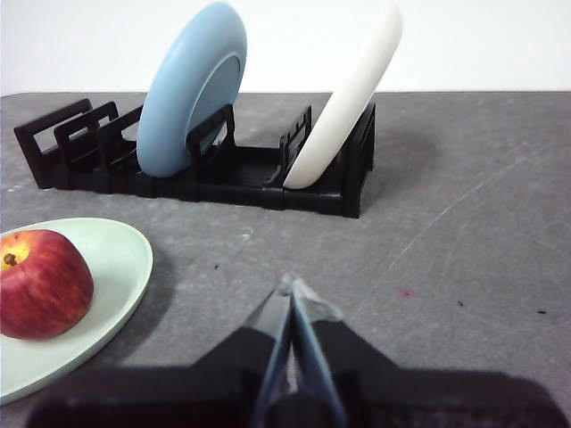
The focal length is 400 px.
The range offset of the surface at x=257, y=109 beyond the surface at x=481, y=324 is 442 millimetres.
The range offset of the surface at x=12, y=179 beyond the surface at x=29, y=251 is 270 millimetres.
The range offset of the surface at x=507, y=99 beyond the surface at x=258, y=300 is 336 millimetres.
